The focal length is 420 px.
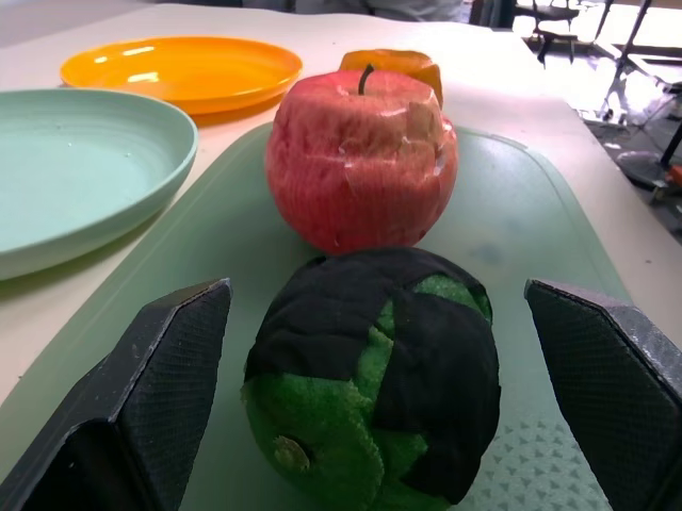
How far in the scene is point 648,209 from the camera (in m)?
0.237

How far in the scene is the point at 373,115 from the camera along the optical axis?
144 mm

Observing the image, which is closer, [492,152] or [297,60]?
[492,152]

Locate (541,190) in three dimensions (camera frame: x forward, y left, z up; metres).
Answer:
(0.243, -0.116, 0.040)

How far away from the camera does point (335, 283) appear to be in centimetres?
8.9

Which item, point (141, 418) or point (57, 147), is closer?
point (141, 418)

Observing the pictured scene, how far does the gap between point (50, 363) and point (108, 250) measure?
0.062 meters

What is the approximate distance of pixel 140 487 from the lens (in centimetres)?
6.1

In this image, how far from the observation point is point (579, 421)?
80 millimetres

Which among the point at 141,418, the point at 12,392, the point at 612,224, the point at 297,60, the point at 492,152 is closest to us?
the point at 141,418

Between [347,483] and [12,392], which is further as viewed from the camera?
[12,392]

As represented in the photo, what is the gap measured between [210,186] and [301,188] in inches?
3.68

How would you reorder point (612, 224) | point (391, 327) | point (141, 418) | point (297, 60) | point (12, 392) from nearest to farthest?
point (141, 418)
point (391, 327)
point (12, 392)
point (612, 224)
point (297, 60)

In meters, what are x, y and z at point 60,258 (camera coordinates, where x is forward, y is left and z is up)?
(0.171, 0.116, 0.000)

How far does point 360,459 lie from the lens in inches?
3.02

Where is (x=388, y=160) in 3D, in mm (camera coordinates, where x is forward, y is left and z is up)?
(148, -16, 34)

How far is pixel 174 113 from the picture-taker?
0.264 metres

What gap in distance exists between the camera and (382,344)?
81 mm

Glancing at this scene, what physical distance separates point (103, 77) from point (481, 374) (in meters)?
0.413

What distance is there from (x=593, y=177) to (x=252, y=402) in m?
0.264

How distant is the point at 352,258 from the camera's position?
0.099m
